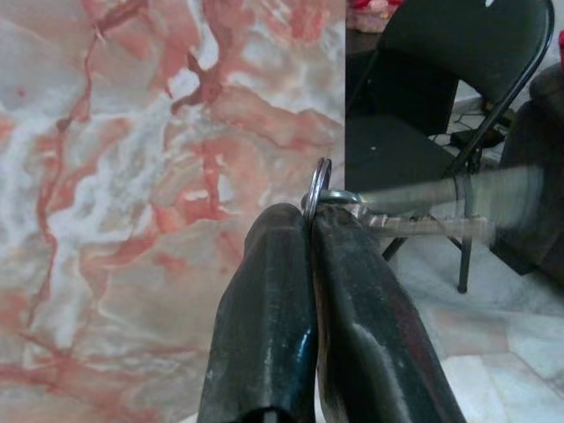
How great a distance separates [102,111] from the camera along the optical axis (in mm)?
301

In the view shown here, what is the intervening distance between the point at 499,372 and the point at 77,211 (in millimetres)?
999

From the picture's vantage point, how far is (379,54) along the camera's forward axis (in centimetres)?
92.6

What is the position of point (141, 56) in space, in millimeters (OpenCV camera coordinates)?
(-114, -121, 292)

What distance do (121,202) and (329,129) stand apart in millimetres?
239

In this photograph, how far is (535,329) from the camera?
94.8 centimetres

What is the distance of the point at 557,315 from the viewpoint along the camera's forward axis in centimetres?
96.9

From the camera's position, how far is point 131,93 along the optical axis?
30.3cm

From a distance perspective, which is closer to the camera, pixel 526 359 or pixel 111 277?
pixel 111 277

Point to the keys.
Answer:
(414, 212)

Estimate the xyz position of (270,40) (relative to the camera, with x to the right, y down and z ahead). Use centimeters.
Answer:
(-0.9, -15.3, 33.3)

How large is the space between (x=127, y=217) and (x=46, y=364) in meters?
0.214

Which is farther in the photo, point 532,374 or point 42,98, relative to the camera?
point 532,374

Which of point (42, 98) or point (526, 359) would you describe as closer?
point (42, 98)

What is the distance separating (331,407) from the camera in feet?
0.207

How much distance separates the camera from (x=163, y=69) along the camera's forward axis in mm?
304

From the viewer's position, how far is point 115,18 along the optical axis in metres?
0.271

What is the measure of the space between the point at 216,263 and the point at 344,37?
294 millimetres
